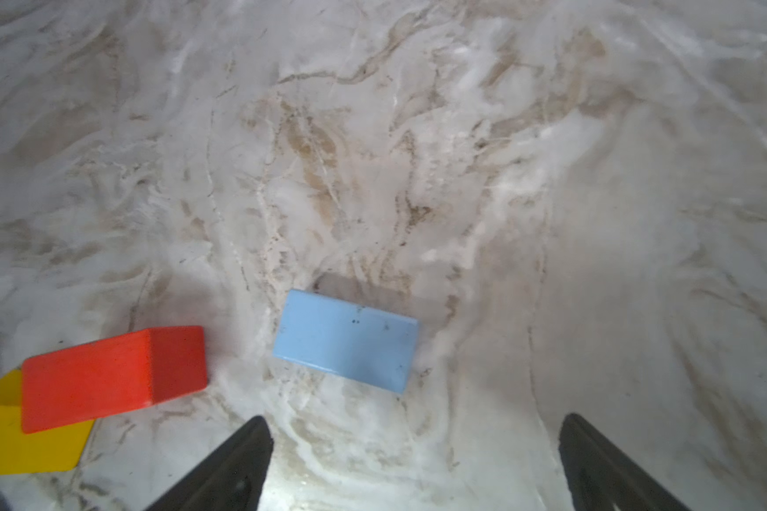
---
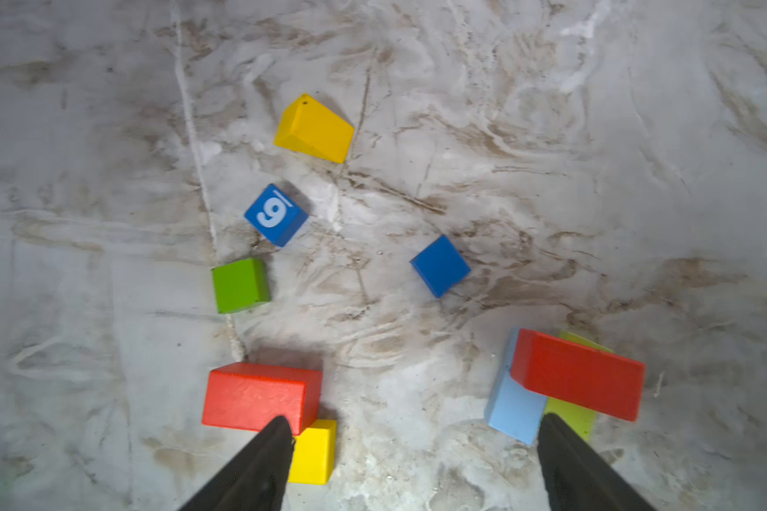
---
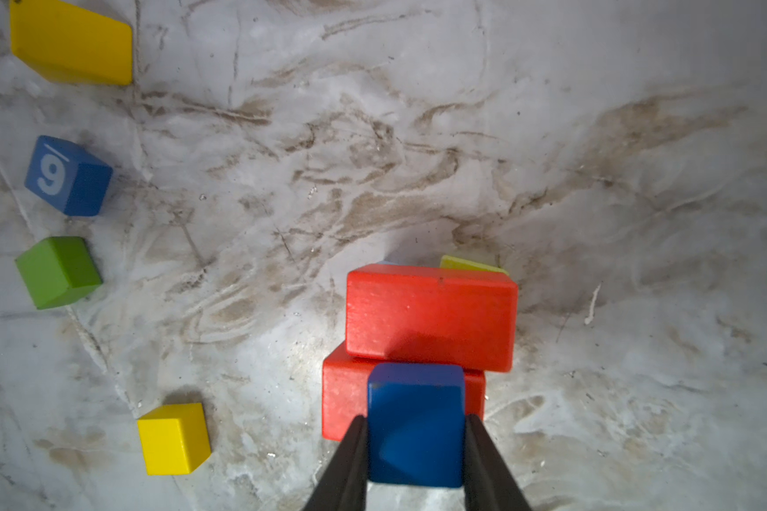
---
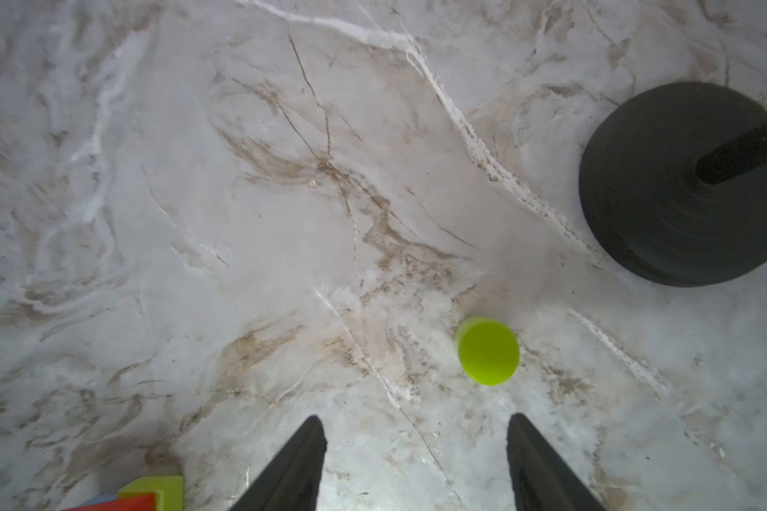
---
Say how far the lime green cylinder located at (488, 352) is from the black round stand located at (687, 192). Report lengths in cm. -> 14.0 cm
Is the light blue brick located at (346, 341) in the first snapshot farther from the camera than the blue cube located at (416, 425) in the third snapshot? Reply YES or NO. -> YES
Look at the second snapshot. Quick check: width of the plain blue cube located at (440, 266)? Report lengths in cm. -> 3.0 cm
